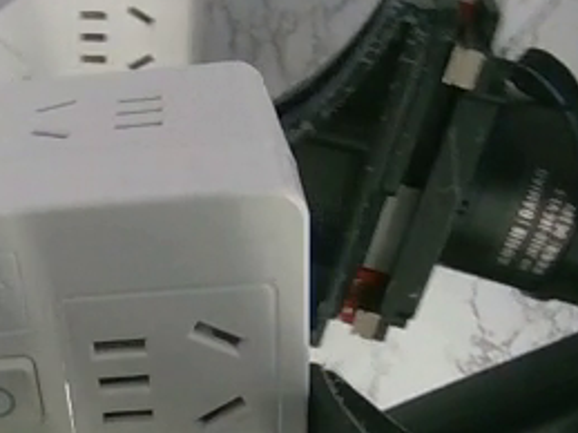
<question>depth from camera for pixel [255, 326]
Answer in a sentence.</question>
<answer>Pixel [255, 326] sits about 12.5cm away.</answer>
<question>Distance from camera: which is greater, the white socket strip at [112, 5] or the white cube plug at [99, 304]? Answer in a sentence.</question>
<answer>I'd go with the white socket strip.</answer>
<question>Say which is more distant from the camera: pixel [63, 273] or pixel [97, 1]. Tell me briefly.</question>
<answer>pixel [97, 1]</answer>
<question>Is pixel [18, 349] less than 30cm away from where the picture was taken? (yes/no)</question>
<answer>yes</answer>
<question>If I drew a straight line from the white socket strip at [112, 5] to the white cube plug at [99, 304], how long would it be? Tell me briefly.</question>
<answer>Best guess: 15.0cm.</answer>
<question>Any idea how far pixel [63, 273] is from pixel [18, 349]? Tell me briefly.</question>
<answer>Best guess: 1.4cm.</answer>
